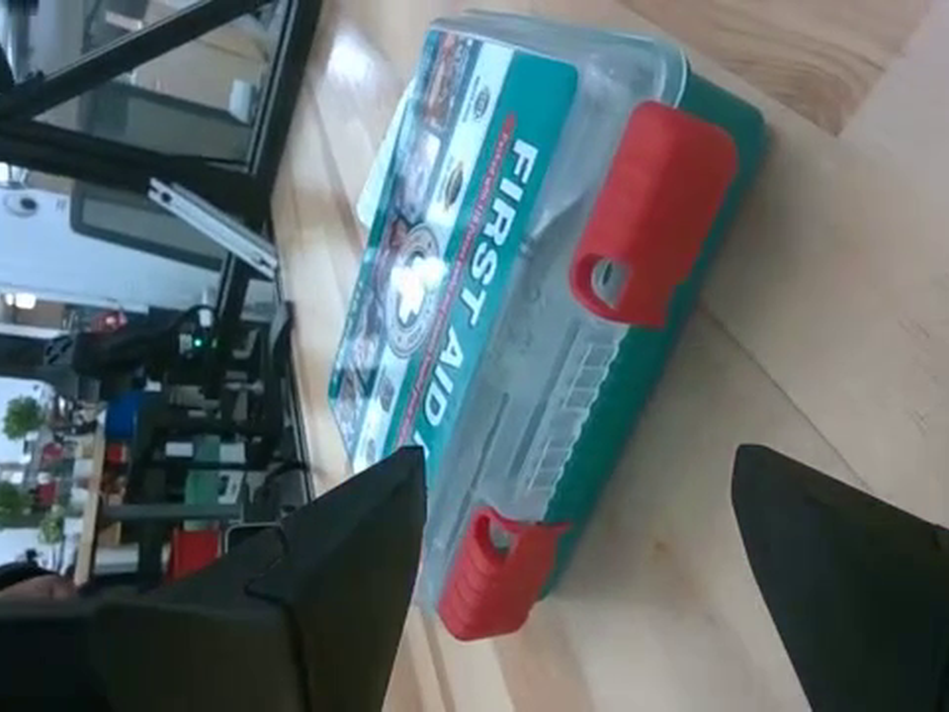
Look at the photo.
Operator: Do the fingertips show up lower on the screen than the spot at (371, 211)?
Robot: Yes
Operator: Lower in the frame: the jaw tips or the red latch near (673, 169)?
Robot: The jaw tips
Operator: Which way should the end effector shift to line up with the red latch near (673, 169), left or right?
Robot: Right
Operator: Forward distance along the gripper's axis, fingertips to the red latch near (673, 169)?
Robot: ~2.3 cm
